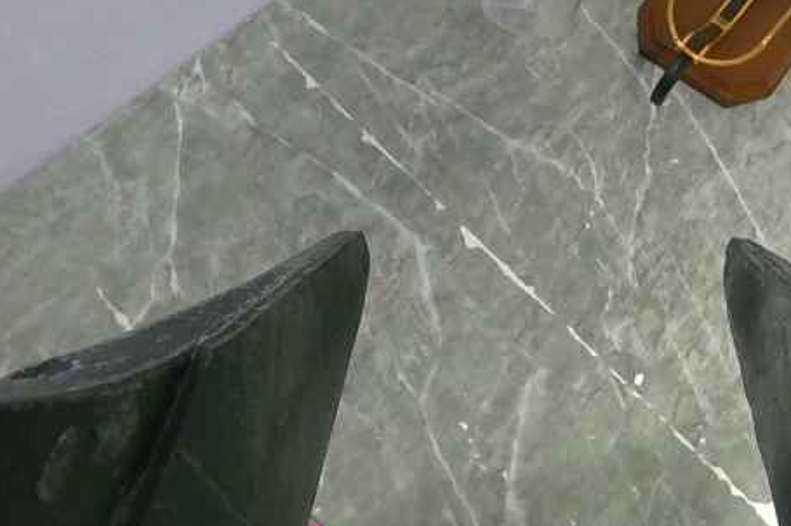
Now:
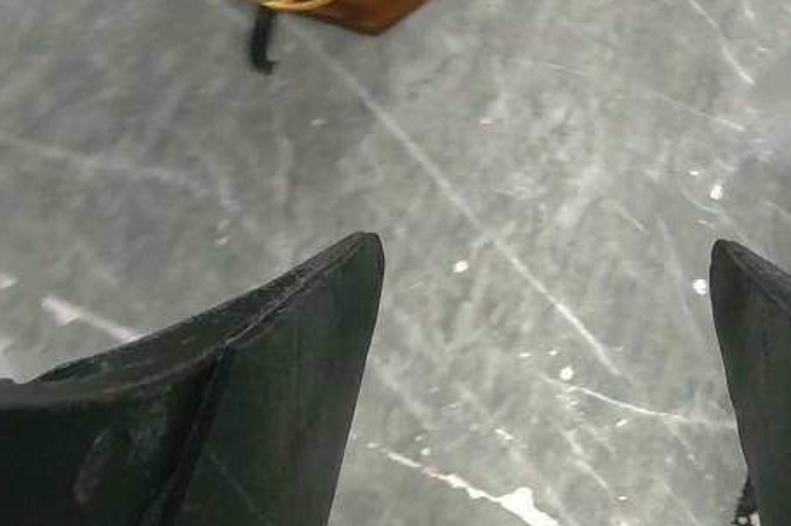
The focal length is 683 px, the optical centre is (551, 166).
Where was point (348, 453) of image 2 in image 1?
[642, 418]
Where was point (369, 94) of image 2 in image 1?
[717, 152]
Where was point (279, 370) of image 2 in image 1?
on the gripper
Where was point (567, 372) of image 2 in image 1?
out of view
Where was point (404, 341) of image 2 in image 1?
[704, 346]
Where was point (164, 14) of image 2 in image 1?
[585, 56]
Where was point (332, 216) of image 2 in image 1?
[671, 232]
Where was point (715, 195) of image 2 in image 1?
out of view
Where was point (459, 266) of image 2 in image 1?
hidden
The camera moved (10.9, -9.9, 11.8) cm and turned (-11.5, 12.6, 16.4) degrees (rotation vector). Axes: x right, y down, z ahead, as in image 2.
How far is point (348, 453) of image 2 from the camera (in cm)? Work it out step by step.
Same point in image 1: (642, 418)
Lens distortion: small
With the camera's turn undone = (642, 418) rotated by (11.5, -12.6, -16.4) degrees = (536, 258)
Parallax in y = 258 - 453 = -195 px
Pixels from centre = 258 - 166 = 92 px
Depth = (focal length * move down - pixels from centre * move ahead) / parallax = (683 * (-9.9) - 92 * 11.8) / (-195) = (-6761.7 - 1085.6) / (-195) = -7847.3 / (-195) = 40.2 cm
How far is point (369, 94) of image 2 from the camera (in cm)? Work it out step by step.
Same point in image 1: (717, 152)
Lens distortion: small
With the camera's turn undone = (717, 152) rotated by (11.5, -12.6, -16.4) degrees = (537, -10)
Parallax in x = 537 - 369 = 168 px
Pixels from centre = 537 - 551 = -14 px
Depth = (focal length * move right - pixels from centre * move ahead) / parallax = (683 * 10.9 - (-14) * 11.8) / 168 = (7444.7 - (-165.2)) / 168 = 7609.9 / 168 = 45.3 cm
